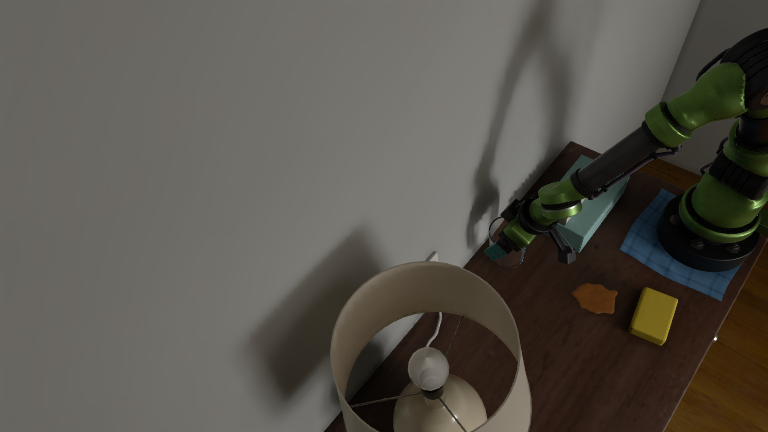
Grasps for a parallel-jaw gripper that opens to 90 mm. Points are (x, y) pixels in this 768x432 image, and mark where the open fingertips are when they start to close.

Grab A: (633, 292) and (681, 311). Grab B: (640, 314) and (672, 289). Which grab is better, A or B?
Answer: A

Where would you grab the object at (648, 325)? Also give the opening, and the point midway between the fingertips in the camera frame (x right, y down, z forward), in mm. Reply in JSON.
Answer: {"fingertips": [[628, 308], [674, 327]], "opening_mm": 81, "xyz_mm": [502, 191, 921]}

